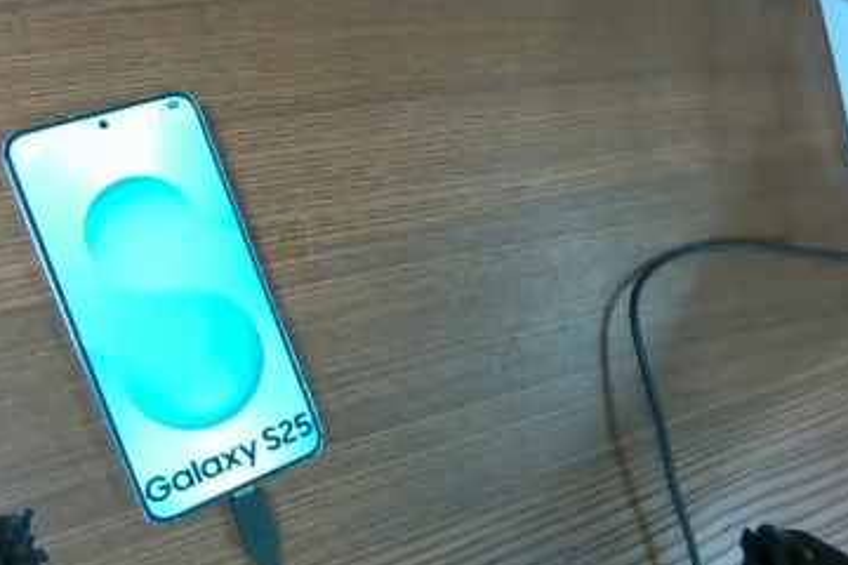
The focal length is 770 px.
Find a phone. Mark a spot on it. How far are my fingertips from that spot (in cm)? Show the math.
Where the fingertips would meet: pixel (401, 562), depth ~ 9.5 cm
Phone: pixel (116, 173), depth ~ 27.1 cm
Forward = object depth - fingertip depth = 27.1 - 9.5 = 17.6 cm
Right of the fingertips ~ -10.3 cm
Down from the fingertips ~ -7.6 cm
Straight-line distance = sqrt(forward**2 + right**2 + down**2) = sqrt(17.6**2 + (-10.3)**2 + (-7.6)**2) = 21.8 cm
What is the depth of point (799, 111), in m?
0.426
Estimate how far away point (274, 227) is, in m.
0.300
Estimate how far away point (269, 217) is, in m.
0.300
